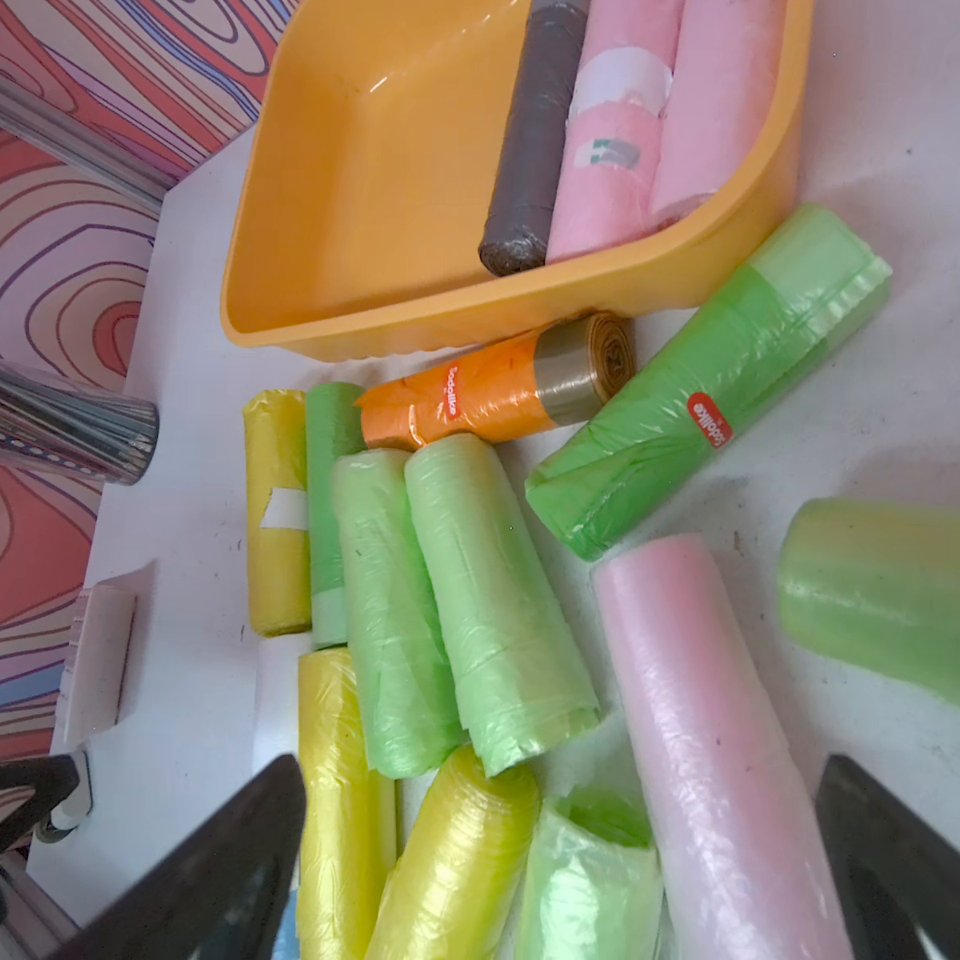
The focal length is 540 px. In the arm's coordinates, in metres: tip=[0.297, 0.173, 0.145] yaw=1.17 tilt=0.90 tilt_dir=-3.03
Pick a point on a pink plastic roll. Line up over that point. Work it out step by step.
Pink plastic roll: pixel (732, 814)
Going straight down, the gripper lands at: (717, 728)
Offset right in the picture ≈ 0.003 m
Offset up in the picture ≈ -0.023 m
Picture right, in the arm's axes = (cos(yaw), sin(yaw)) = (cos(1.17), sin(1.17)) = (0.390, 0.921)
Picture up, in the arm's axes = (-sin(yaw), cos(yaw)) = (-0.921, 0.390)
Move = offset right × picture right + offset up × picture up = 0.003 × (0.390, 0.921) + (-0.023) × (-0.921, 0.390) = (0.022, -0.006) m
New position = tip + move = (0.297, 0.173) + (0.022, -0.006) = (0.319, 0.167) m
Length of the move = √(0.022² + (-0.006)²) = 0.023 m
Already lined up (within 0.02 m)? 0.023 ≥ 0.02, so no
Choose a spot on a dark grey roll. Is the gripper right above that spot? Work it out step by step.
Dark grey roll: pixel (514, 245)
Going straight down, the gripper lands at: (717, 728)
Offset right in the picture ≈ -0.080 m
Offset up in the picture ≈ 0.196 m
Picture right, in the arm's axes = (cos(yaw), sin(yaw)) = (cos(1.17), sin(1.17)) = (0.390, 0.921)
Picture up, in the arm's axes = (-sin(yaw), cos(yaw)) = (-0.921, 0.390)
Move = offset right × picture right + offset up × picture up = -0.080 × (0.390, 0.921) + 0.196 × (-0.921, 0.390) = (-0.212, 0.003) m
New position = tip + move = (0.297, 0.173) + (-0.212, 0.003) = (0.085, 0.176) m
Length of the move = √((-0.212)² + 0.003²) = 0.212 m
Lined up (within 0.02 m)? 0.212 ≥ 0.02, so no
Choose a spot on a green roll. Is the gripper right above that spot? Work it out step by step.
Green roll: pixel (806, 291)
Going straight down, the gripper lands at: (717, 728)
Offset right in the picture ≈ 0.042 m
Offset up in the picture ≈ 0.131 m
Picture right, in the arm's axes = (cos(yaw), sin(yaw)) = (cos(1.17), sin(1.17)) = (0.390, 0.921)
Picture up, in the arm's axes = (-sin(yaw), cos(yaw)) = (-0.921, 0.390)
Move = offset right × picture right + offset up × picture up = 0.042 × (0.390, 0.921) + 0.131 × (-0.921, 0.390) = (-0.104, 0.090) m
New position = tip + move = (0.297, 0.173) + (-0.104, 0.090) = (0.193, 0.263) m
Length of the move = √((-0.104)² + 0.090²) = 0.138 m
Lined up (within 0.02 m)? 0.138 ≥ 0.02, so no
